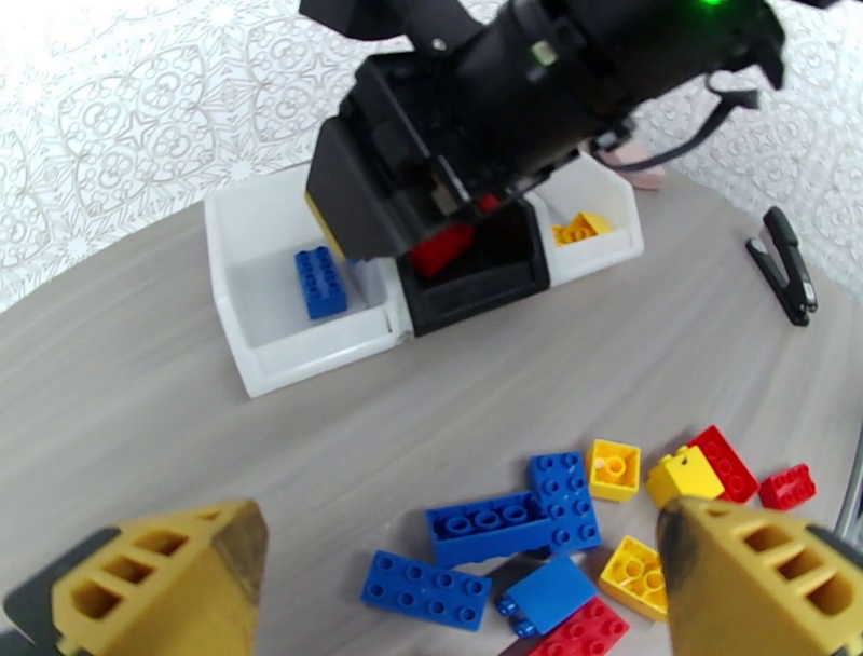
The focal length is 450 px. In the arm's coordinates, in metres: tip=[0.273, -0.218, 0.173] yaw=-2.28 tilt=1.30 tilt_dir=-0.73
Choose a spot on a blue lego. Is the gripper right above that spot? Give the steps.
Blue lego: pixel (406, 586)
Spot straight below the gripper: (434, 614)
Gap right in the picture ≈ -0.014 m
Gap up in the picture ≈ 0.015 m
Picture right, in the arm's axes = (cos(yaw), sin(yaw)) = (cos(-2.28), sin(-2.28)) = (-0.651, -0.759)
Picture up, in the arm's axes = (-sin(yaw), cos(yaw)) = (0.759, -0.651)
Move = gap right * picture right + gap up * picture up = -0.014 * (-0.651, -0.759) + 0.015 * (0.759, -0.651) = (0.020, 0.001) m
New position = tip + move = (0.273, -0.218) + (0.020, 0.001) = (0.293, -0.217) m
Distance to move = sqrt(0.020^2 + 0.001^2) = 0.02002 m
Lined up (within 0.02 m)? 0.02002 >= 0.02, so no
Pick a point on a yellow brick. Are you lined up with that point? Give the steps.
Yellow brick: pixel (681, 475)
Spot straight below the gripper: (434, 614)
Gap right in the picture ≈ 0.150 m
Gap up in the picture ≈ 0.072 m
Picture right, in the arm's axes = (cos(yaw), sin(yaw)) = (cos(-2.28), sin(-2.28)) = (-0.651, -0.759)
Picture up, in the arm's axes = (-sin(yaw), cos(yaw)) = (0.759, -0.651)
Move = gap right * picture right + gap up * picture up = 0.150 * (-0.651, -0.759) + 0.072 * (0.759, -0.651) = (-0.043, -0.161) m
New position = tip + move = (0.273, -0.218) + (-0.043, -0.161) = (0.230, -0.379) m
Distance to move = sqrt((-0.043)^2 + (-0.161)^2) = 0.167 m
Lined up (within 0.02 m)? 0.167 >= 0.02, so no
